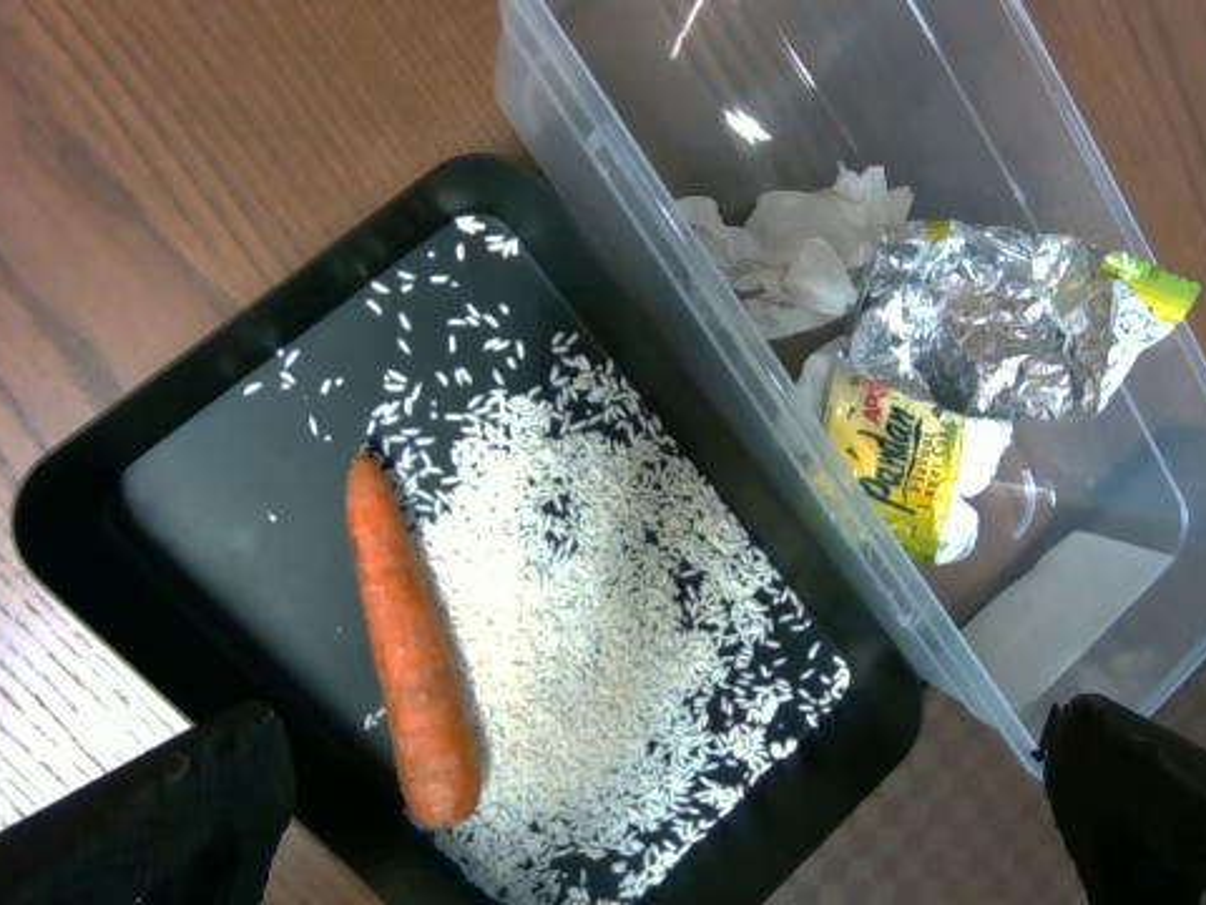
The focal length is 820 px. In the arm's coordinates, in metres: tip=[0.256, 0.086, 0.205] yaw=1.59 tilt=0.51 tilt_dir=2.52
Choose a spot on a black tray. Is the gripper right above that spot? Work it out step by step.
Black tray: at (106, 526)
Where the gripper would land: (473, 517)
Gap right in the image ≈ -0.117 m
Gap up in the image ≈ 0.000 m
Image right, in the arm's axes = (cos(yaw), sin(yaw)) = (cos(1.59), sin(1.59)) = (-0.019, 1.000)
Image up, in the arm's axes = (-sin(yaw), cos(yaw)) = (-1.000, -0.019)
Move = gap right · image right + gap up · image up = -0.117 · (-0.019, 1.000) + 0.000 · (-1.000, -0.019) = (0.002, -0.117) m
Goal = tip + move = (0.256, 0.086) + (0.002, -0.117) = (0.258, -0.031) m
Distance to move = √(0.002² + (-0.117)²) = 0.117 m
Lined up (within 0.02 m)? 0.117 ≥ 0.02, so no
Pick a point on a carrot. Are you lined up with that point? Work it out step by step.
Carrot: at (413, 649)
Where the gripper would land: (473, 517)
Gap right in the image ≈ -0.022 m
Gap up in the image ≈ -0.042 m
Image right, in the arm's axes = (cos(yaw), sin(yaw)) = (cos(1.59), sin(1.59)) = (-0.019, 1.000)
Image up, in the arm's axes = (-sin(yaw), cos(yaw)) = (-1.000, -0.019)
Move = gap right · image right + gap up · image up = -0.022 · (-0.019, 1.000) + (-0.042) · (-1.000, -0.019) = (0.042, -0.021) m
Goal = tip + move = (0.256, 0.086) + (0.042, -0.021) = (0.298, 0.065) m
Distance to move = √(0.042² + (-0.021)²) = 0.047 m
Lined up (within 0.02 m)? 0.047 ≥ 0.02, so no
